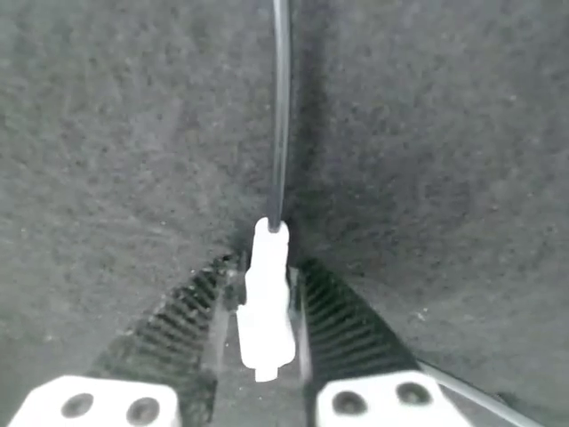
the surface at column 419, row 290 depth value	119 millimeters
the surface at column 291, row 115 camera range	86 millimeters
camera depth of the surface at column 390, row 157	90 millimeters
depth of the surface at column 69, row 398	75 millimeters
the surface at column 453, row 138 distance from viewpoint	87 millimeters
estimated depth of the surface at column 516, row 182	93 millimeters
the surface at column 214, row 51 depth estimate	78 millimeters
